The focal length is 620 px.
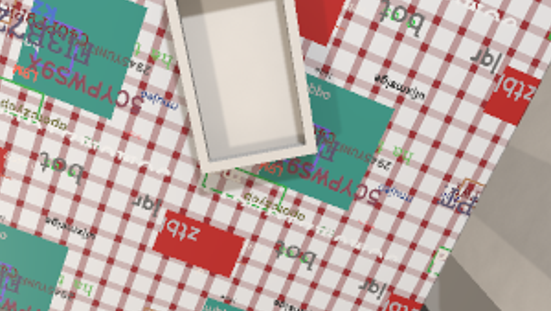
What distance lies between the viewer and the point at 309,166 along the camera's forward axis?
0.396m

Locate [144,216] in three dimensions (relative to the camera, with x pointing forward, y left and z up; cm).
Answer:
(39.7, 8.6, -4.0)

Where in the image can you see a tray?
(241, 67)

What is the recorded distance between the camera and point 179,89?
1.253 feet

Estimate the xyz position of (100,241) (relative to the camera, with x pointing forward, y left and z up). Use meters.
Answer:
(0.399, 0.117, -0.057)

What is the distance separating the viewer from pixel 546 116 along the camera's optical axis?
1.050 metres

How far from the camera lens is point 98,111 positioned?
382 millimetres

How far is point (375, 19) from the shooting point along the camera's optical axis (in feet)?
1.246

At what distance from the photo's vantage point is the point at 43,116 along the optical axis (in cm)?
38.1

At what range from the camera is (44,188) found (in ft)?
1.280

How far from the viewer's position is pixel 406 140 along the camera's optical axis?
0.396m
